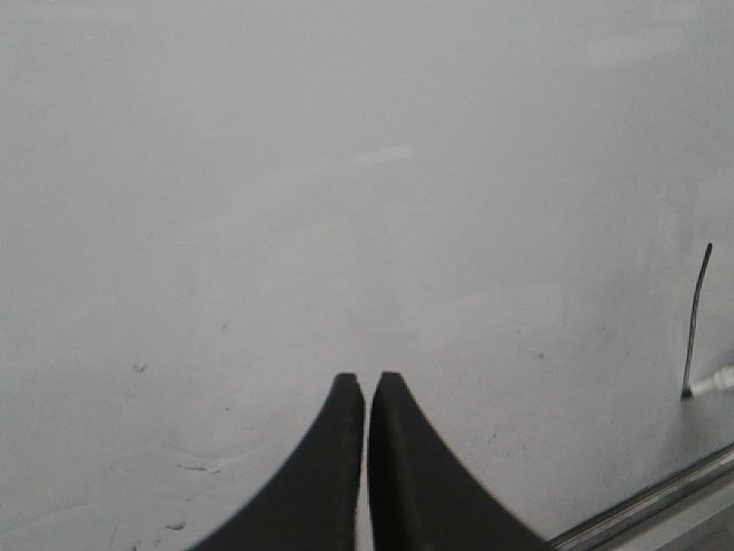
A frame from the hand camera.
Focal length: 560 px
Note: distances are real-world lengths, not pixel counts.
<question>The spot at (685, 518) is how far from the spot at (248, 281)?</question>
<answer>36.3 cm</answer>
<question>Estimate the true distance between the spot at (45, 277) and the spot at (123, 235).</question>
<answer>2.5 cm</answer>
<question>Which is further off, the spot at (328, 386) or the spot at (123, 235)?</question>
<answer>The spot at (328, 386)</answer>
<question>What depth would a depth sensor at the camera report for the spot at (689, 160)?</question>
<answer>27.5 cm</answer>
